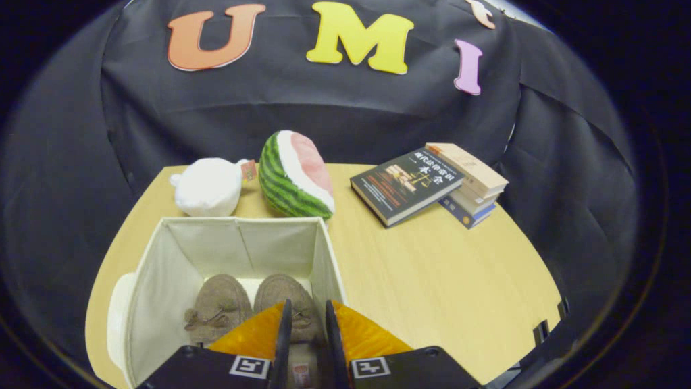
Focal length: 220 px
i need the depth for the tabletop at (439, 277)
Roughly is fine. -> About 15in.
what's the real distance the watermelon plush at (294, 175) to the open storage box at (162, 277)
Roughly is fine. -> About 11in.
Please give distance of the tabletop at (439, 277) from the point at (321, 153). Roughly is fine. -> About 23in.
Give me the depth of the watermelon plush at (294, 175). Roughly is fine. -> About 15in.
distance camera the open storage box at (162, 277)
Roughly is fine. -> About 6in.
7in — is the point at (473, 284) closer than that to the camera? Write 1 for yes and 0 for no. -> 0
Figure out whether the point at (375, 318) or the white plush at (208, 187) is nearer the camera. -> The point at (375, 318).
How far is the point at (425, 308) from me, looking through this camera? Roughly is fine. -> About 12in.
